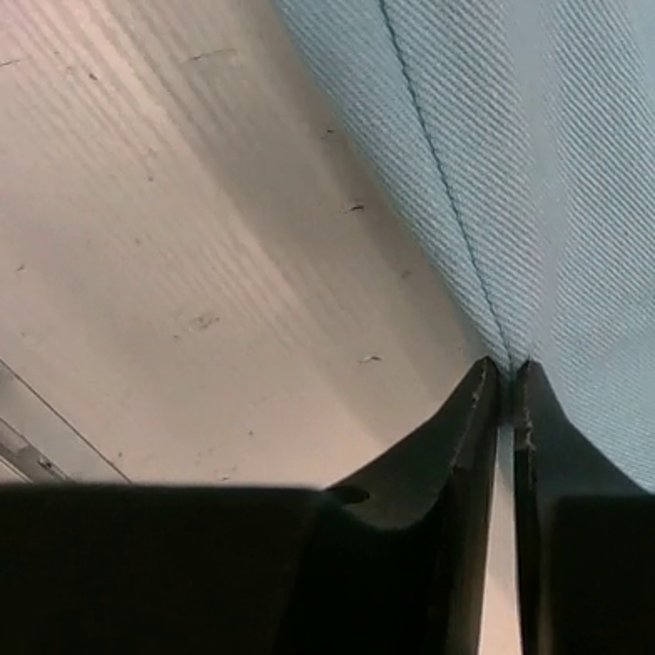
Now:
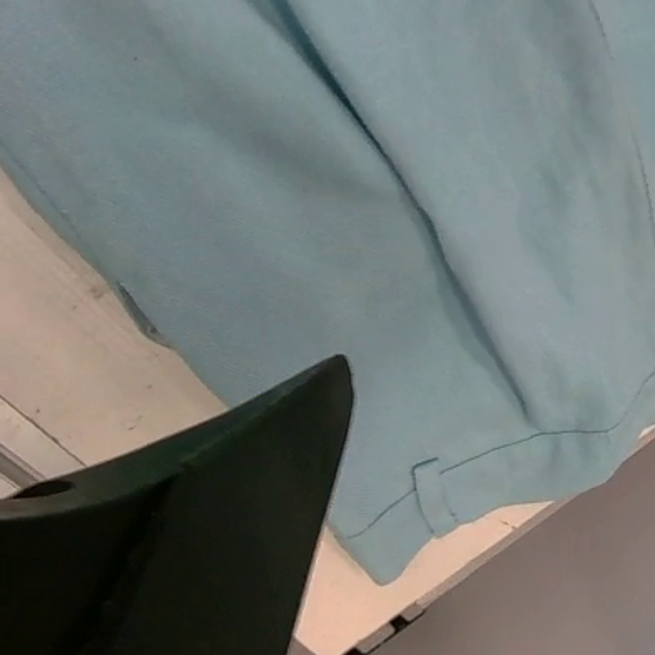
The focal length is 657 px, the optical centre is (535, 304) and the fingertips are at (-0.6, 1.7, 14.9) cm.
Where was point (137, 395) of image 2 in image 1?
[235, 442]
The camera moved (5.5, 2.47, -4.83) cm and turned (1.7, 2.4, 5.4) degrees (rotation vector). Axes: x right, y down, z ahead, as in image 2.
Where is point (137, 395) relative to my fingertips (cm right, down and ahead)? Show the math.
In image 1: (235, 442)
Lens distortion: small
With the camera's turn undone = (235, 442) rotated by (-1.7, -2.4, -5.4) degrees = (215, 495)
Parallax in y = 495 − 395 = 100 px
Pixels from centre = 495 − 304 = 191 px
Depth = (focal length × move down − pixels from centre × move ahead) / parallax = (657 × 2.47 − 191 × (-4.83)) / 100 = (1622.79 − (-922.53)) / 100 = 2545.32 / 100 = 25.5 cm
Right of the camera ≈ -15.7 cm
Down from the camera ≈ 3.6 cm
From the fingertips = (right, down, depth) − fingertips = (-15.7, 3.6, 25.5) − (-0.6, 1.7, 14.9) = (-15.1, 1.9, 10.6) cm
Between the fingers? no
